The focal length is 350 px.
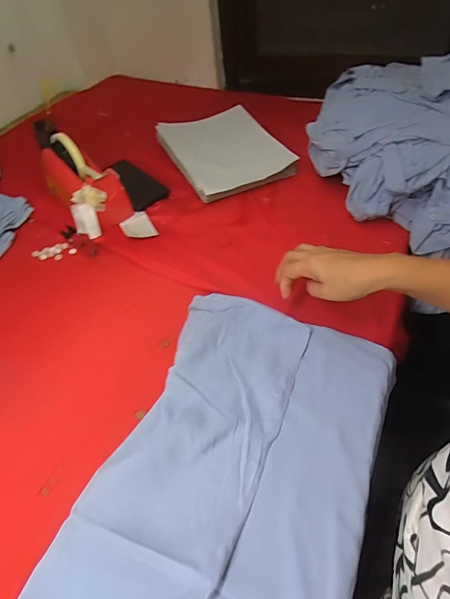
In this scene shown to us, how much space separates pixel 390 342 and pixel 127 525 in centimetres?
37.7

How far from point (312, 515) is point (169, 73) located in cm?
117.6

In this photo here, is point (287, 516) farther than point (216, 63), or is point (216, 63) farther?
point (216, 63)

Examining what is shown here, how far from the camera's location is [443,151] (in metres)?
0.533

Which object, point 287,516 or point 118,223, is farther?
point 118,223

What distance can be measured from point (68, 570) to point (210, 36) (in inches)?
46.02

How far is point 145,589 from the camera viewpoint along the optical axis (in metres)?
0.320

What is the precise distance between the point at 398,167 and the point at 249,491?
1.648ft

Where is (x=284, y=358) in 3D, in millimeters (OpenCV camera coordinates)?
(77, 77, 457)

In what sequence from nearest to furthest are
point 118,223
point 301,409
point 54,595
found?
point 54,595, point 301,409, point 118,223

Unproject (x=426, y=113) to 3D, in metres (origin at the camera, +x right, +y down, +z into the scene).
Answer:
(0.322, -0.297, 0.564)

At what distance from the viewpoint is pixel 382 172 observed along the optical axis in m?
0.555

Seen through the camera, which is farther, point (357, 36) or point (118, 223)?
point (357, 36)

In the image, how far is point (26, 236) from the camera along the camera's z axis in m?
0.645

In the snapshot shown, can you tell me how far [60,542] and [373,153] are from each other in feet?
2.174

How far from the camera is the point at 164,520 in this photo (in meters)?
0.348

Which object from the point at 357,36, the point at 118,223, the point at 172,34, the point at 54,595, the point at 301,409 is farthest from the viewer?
the point at 172,34

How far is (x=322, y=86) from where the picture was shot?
1.033 meters

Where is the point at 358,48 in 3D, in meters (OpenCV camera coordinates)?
(0.323, -0.610, 0.857)

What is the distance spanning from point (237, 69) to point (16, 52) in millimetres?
616

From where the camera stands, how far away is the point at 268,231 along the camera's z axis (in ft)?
2.074

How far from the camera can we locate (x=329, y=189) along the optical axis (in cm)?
65.3

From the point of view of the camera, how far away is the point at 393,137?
56.1 centimetres
